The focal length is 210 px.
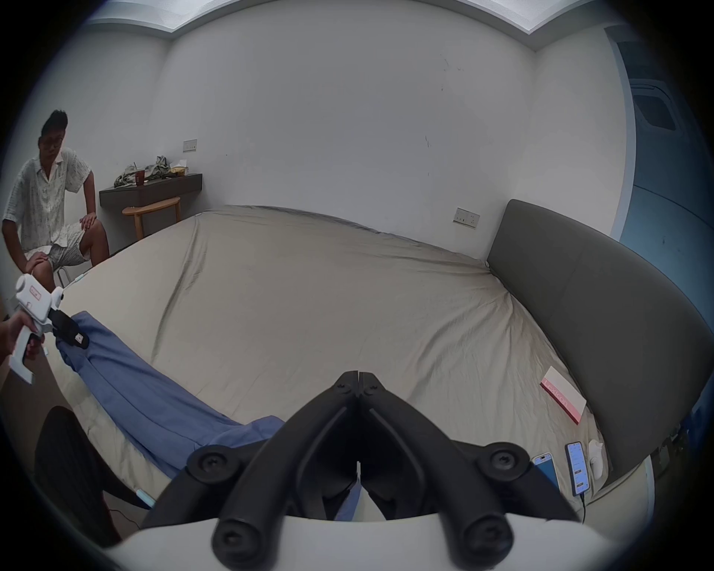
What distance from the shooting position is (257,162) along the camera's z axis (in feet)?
3.964

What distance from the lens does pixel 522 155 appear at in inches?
37.87

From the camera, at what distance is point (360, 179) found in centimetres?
122.7

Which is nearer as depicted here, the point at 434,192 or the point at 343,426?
the point at 343,426

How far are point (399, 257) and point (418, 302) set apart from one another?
37.4 cm

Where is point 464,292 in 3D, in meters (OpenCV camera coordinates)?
(0.472, 0.029, 0.849)

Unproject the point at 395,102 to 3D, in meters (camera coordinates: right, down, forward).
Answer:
(0.237, -1.107, 0.949)

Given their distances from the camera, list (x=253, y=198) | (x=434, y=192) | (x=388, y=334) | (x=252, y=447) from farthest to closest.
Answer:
1. (x=253, y=198)
2. (x=434, y=192)
3. (x=388, y=334)
4. (x=252, y=447)

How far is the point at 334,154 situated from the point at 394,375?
1.272 metres

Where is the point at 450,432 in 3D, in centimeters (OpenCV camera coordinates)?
(18.1, 28.4, 32.1)

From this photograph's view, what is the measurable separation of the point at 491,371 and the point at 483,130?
1.383m

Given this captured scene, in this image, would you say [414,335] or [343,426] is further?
[414,335]

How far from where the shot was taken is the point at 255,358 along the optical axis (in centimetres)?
39.4

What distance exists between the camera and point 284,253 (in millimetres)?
823

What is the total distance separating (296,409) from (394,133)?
4.586 feet

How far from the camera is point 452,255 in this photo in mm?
1273

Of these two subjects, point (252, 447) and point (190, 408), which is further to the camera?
point (190, 408)

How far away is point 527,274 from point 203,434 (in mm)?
1347

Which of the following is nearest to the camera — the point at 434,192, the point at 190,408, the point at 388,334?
the point at 190,408

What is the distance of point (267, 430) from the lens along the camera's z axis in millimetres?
271

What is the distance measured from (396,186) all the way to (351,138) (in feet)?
1.363

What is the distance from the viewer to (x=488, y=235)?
129.2cm

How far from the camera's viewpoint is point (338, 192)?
4.201 feet
